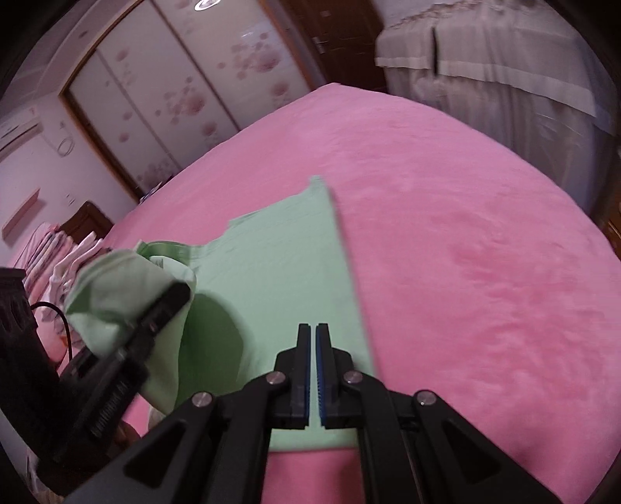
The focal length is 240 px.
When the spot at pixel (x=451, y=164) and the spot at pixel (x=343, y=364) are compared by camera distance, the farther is the spot at pixel (x=451, y=164).
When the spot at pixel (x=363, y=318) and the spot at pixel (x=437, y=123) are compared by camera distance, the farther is the spot at pixel (x=437, y=123).
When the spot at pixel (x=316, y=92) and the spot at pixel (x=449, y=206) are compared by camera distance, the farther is the spot at pixel (x=316, y=92).
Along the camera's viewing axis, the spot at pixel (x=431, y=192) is 0.210 m out.
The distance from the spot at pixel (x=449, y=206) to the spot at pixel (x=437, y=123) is 0.212 m.
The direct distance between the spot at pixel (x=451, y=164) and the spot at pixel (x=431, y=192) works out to 0.060 m.
